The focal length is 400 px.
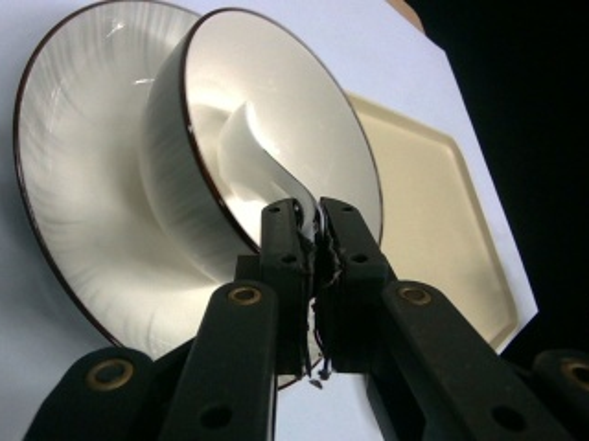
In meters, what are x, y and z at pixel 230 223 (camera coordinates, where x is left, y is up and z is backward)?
(0.018, -0.001, -0.113)

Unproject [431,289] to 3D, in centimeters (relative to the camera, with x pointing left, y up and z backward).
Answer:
(-2.5, -1.3, -7.5)

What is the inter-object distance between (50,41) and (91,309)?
0.092 m

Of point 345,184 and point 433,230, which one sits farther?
point 433,230

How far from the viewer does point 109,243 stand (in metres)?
0.150

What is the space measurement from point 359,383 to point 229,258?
16.9 cm

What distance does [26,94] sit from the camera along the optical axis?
0.119 meters

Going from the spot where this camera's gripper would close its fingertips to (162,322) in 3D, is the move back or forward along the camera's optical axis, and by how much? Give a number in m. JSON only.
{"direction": "forward", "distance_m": 0.038}

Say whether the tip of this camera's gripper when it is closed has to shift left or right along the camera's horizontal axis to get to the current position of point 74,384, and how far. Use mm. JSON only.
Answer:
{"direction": "left", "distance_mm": 32}

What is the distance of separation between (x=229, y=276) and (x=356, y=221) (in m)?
0.055

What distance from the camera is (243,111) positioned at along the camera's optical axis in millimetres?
150

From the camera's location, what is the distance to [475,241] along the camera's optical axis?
54.3 cm

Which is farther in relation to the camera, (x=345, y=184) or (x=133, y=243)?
(x=345, y=184)

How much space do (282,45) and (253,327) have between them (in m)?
0.145

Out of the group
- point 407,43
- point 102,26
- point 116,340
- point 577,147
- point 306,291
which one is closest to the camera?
point 306,291

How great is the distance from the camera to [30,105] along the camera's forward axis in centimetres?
12.2

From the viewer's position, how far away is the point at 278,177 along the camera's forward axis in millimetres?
133

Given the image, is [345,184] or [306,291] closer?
[306,291]

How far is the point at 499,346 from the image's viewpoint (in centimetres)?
46.1

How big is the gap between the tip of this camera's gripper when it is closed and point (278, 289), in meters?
0.036

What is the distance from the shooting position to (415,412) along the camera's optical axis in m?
0.067

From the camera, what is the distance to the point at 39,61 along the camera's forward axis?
0.125 meters

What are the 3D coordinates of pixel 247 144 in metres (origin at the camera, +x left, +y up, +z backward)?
(0.017, 0.028, -0.146)

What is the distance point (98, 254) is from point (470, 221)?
511 millimetres

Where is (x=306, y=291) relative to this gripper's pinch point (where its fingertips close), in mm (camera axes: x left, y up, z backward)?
(0, -7, 32)

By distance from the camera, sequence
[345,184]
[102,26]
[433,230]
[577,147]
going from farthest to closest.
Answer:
[577,147], [433,230], [345,184], [102,26]

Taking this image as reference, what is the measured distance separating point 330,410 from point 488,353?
188 millimetres
